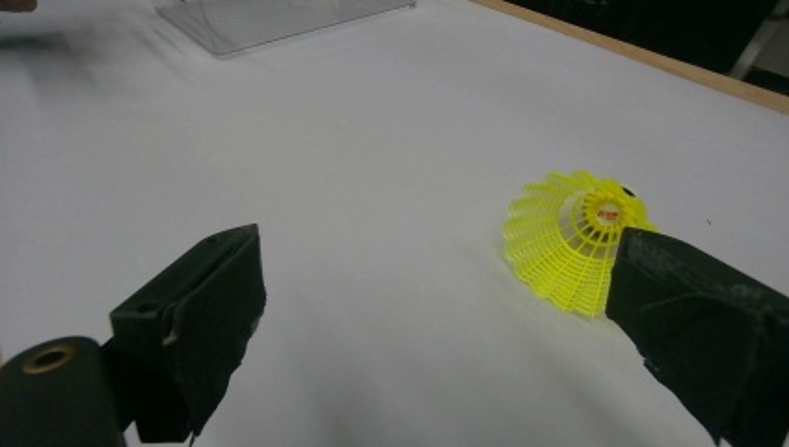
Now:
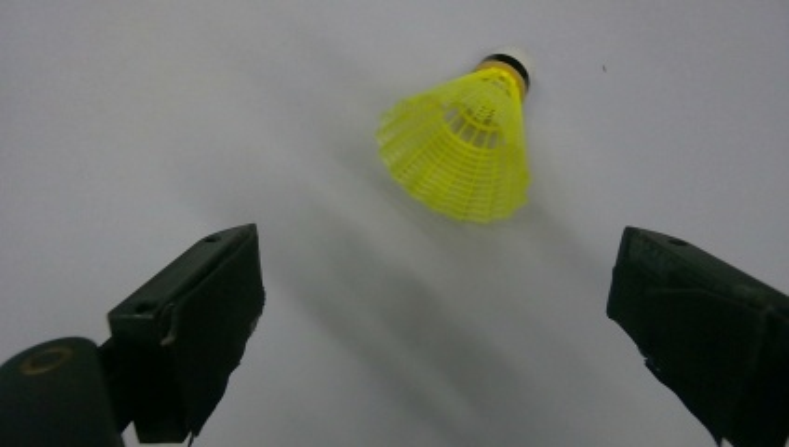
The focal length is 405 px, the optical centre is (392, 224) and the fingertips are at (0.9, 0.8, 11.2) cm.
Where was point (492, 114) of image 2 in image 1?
[607, 235]
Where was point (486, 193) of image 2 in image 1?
[593, 292]
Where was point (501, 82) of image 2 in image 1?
[617, 208]
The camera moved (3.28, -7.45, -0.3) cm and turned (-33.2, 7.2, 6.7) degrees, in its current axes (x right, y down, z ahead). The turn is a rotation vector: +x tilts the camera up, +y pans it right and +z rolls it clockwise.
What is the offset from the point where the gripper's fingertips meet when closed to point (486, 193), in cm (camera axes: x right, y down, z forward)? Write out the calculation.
In image 1: (593, 292)
Lens distortion: small
Corrected for the turn = (593, 292) rotated by (33.2, -7.2, -6.7) degrees = (539, 27)
Disparity in y = 27 − 193 = -166 px
Pixels from centre = 27 − 224 = -197 px
Depth = (focal length × move down − pixels from centre × move ahead) ÷ disparity = (405 × (-7.45) − (-197) × (-0.3)) ÷ (-166) = (-3017.25 − 59.1) ÷ (-166) = -3076.35 ÷ (-166) = 18.5 cm
Right of the camera = (x − centre x) × depth ÷ focal length = (486 − 392) × 18.5 ÷ 405 = 4.3 cm
Down from the camera = (y − centre y) × depth ÷ focal length = (193 − 224) × 18.5 ÷ 405 = -1.4 cm
From the fingertips = (right, down, depth) − fingertips = (4.3, -1.4, 18.5) − (0.9, 0.8, 11.2) = (3.4, -2.2, 7.3) cm
Would the fingertips close on that exact spot? no
